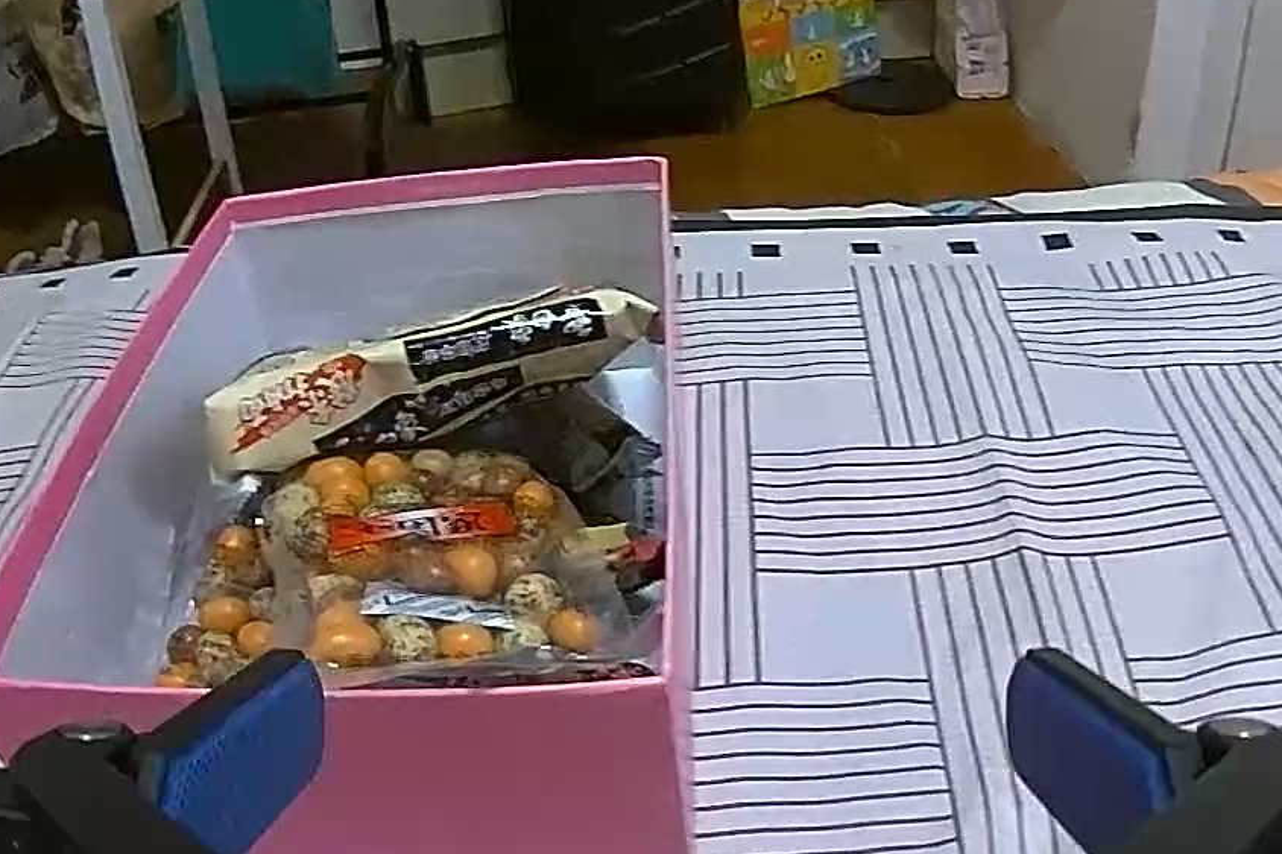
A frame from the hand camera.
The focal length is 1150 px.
Would cropping away the left half of this picture keep the pale snack pack in view?
no

Would a person facing the camera need to reach to their right to get the pale snack pack?
yes

